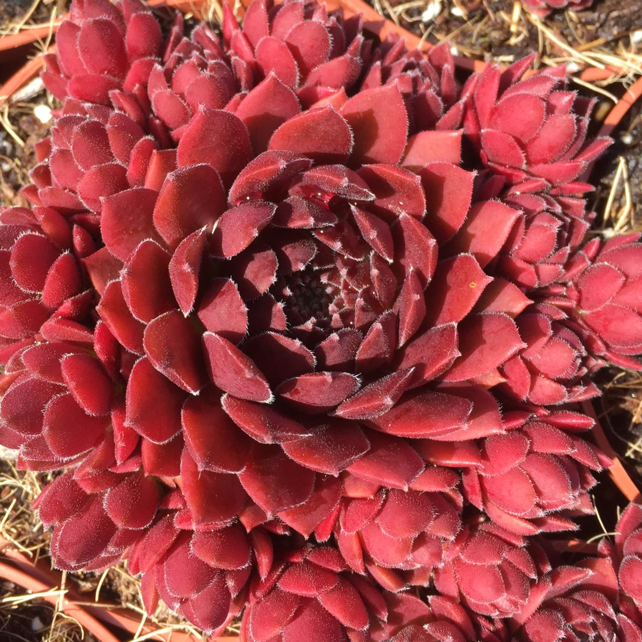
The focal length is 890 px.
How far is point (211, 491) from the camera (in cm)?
15.9
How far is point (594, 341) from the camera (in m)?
0.192
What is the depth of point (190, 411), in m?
0.157
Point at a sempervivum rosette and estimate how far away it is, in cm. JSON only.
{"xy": [533, 474], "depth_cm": 17.4}
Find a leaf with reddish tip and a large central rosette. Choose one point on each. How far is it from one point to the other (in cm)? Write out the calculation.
Leaf with reddish tip: at (424, 415), depth: about 16.3 cm
Large central rosette: at (303, 295), depth: about 17.4 cm
Difference in the image plane: about 3.2 cm
Depth difference = 17.4 - 16.3 = 1.1 cm
Distance = sqrt(difference in the image plane^2 + depth difference^2) = sqrt(3.2^2 + 1.1^2) = 3.4 cm
